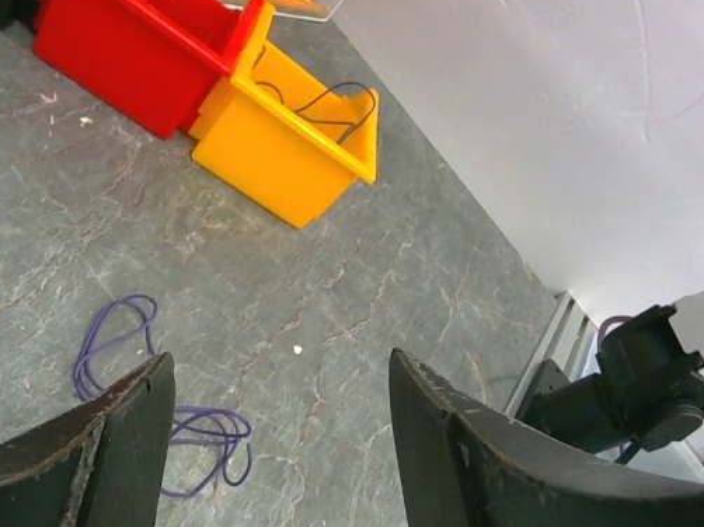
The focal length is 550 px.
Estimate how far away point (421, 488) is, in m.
0.114
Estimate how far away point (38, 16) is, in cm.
35.5
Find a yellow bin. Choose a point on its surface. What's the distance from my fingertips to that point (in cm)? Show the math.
Where the fingertips would meet: pixel (280, 369), depth ≈ 14.9 cm
Yellow bin: pixel (262, 131), depth ≈ 37.1 cm
Ahead = object depth - fingertip depth = 37.1 - 14.9 = 22.2 cm
Right of the fingertips ≈ -1.5 cm
Down from the fingertips ≈ -13.2 cm
Distance = sqrt(ahead^2 + right^2 + down^2) = sqrt(22.2^2 + (-1.5)^2 + (-13.2)^2) = 25.9 cm
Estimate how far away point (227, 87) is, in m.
0.360
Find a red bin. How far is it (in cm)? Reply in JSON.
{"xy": [129, 28], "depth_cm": 33.4}
